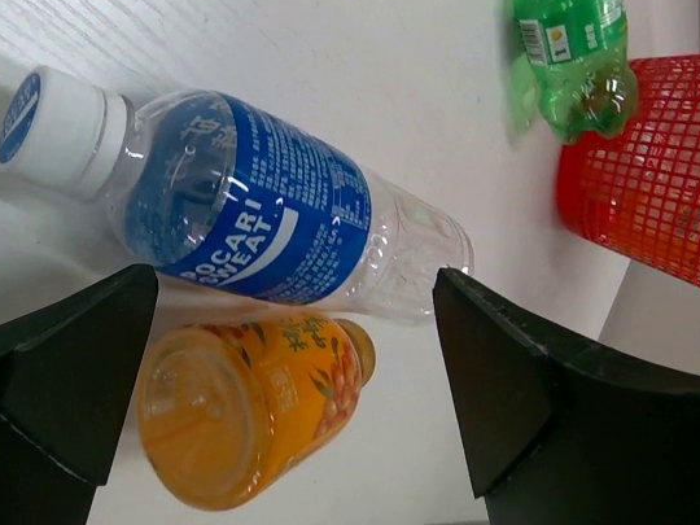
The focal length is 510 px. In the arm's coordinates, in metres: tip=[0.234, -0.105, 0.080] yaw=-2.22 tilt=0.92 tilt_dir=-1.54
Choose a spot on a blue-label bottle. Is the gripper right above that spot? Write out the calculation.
Blue-label bottle: pixel (248, 214)
Where the gripper would land: (278, 269)
Error right in the picture ≈ -0.012 m
Error up in the picture ≈ 0.020 m
Picture right, in the arm's axes = (cos(yaw), sin(yaw)) = (cos(-2.22), sin(-2.22)) = (-0.605, -0.797)
Picture up, in the arm's axes = (-sin(yaw), cos(yaw)) = (0.797, -0.605)
Move = error right · picture right + error up · picture up = -0.012 · (-0.605, -0.797) + 0.020 · (0.797, -0.605) = (0.023, -0.003) m
Target = tip + move = (0.234, -0.105) + (0.023, -0.003) = (0.257, -0.108) m
Length of the move = √(0.023² + (-0.003)²) = 0.023 m
Lined up (within 0.02 m)? 0.023 ≥ 0.02, so no
